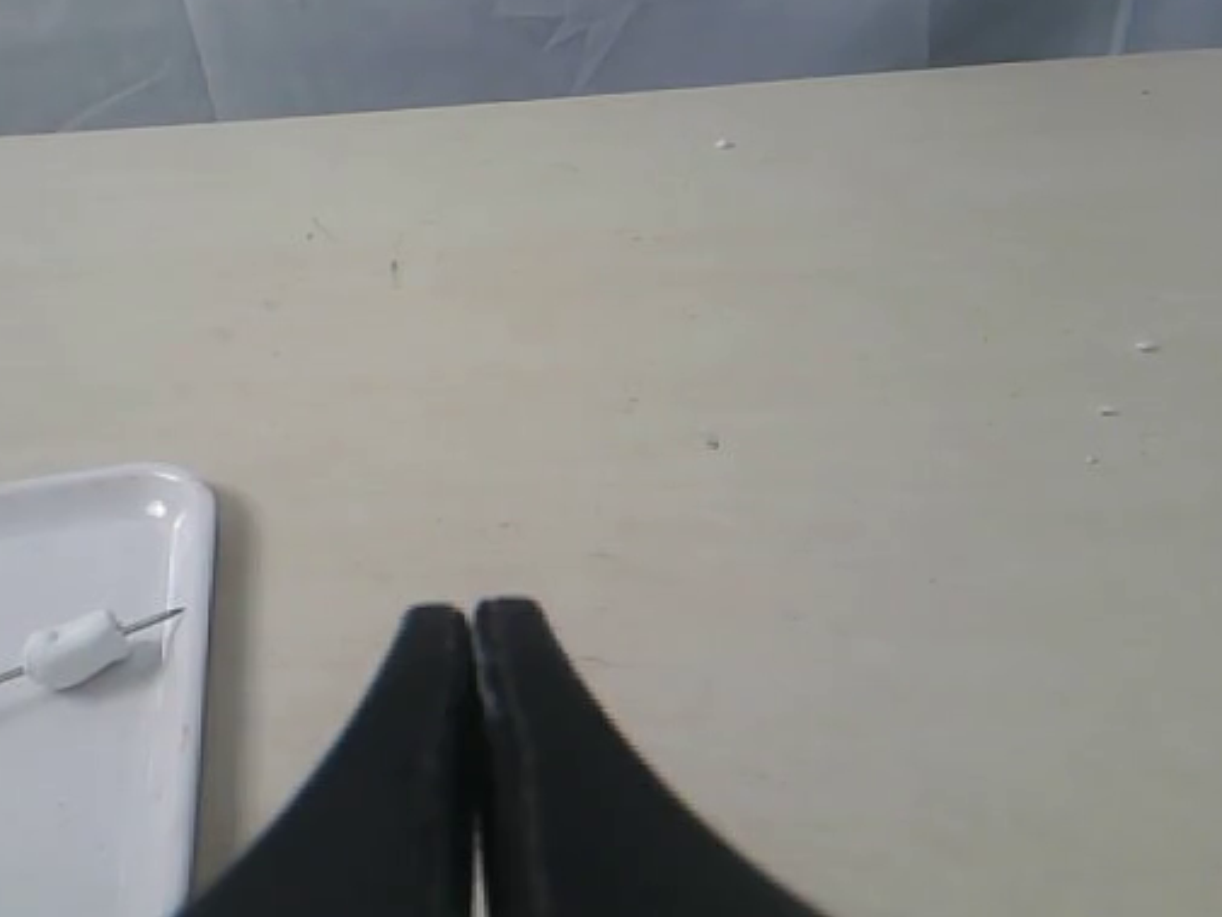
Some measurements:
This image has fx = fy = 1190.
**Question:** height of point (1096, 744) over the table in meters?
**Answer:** approx. 0.000 meters

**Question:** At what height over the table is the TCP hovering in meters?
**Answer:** approx. 0.172 meters

